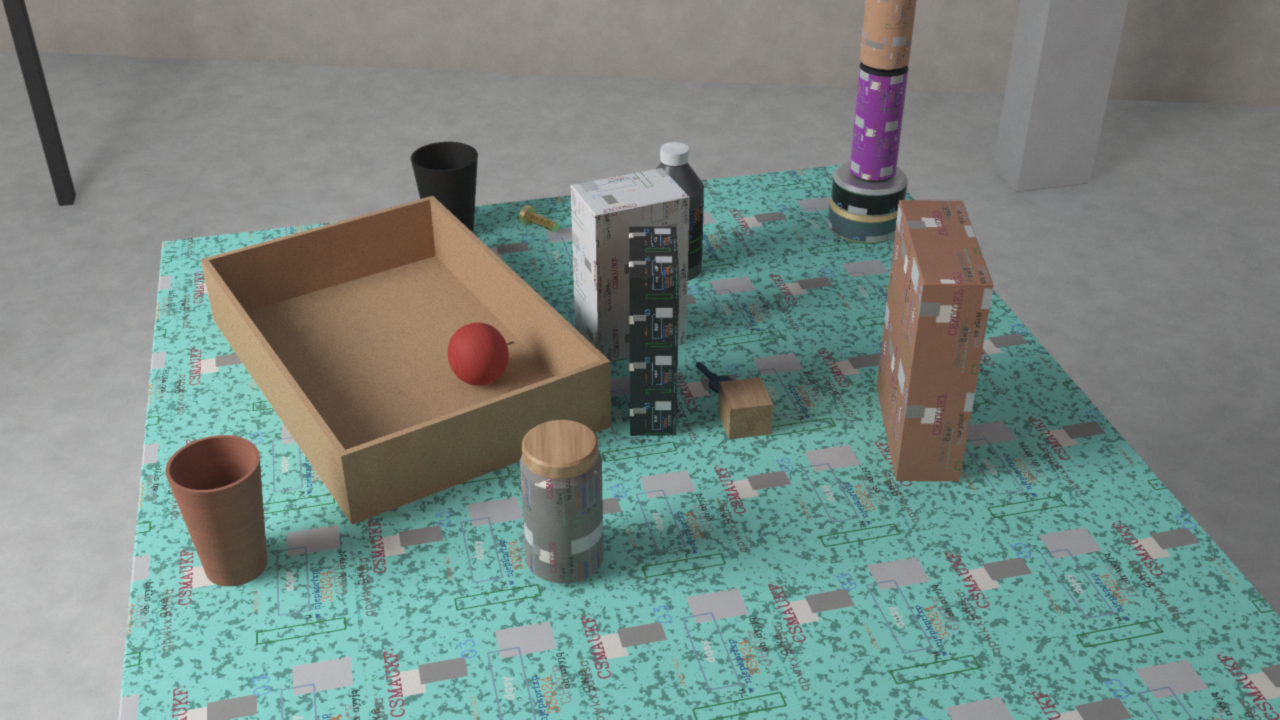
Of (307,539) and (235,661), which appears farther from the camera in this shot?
(307,539)

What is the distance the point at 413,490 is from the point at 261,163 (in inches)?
93.46

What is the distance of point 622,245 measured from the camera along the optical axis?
4.235 ft

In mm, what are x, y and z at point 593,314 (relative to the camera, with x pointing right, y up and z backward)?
(-46, 45, -1334)

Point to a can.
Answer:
(877,124)

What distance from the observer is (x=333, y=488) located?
1178 mm

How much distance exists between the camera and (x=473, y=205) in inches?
61.26

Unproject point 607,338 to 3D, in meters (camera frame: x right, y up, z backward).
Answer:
(-0.032, 0.021, -1.344)

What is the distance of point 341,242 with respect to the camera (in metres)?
1.454

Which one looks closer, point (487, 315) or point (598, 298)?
point (598, 298)

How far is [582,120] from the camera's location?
3.560m

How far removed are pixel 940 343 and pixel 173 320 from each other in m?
0.801

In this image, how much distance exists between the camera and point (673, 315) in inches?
46.67

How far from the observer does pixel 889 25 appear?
141.9 centimetres

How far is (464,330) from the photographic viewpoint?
1.296 metres

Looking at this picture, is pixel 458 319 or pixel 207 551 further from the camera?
pixel 458 319

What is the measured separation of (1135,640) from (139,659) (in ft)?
2.519

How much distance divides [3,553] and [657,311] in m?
1.498

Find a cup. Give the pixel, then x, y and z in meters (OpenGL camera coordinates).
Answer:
(448, 177), at (-0.213, 0.203, -1.505)
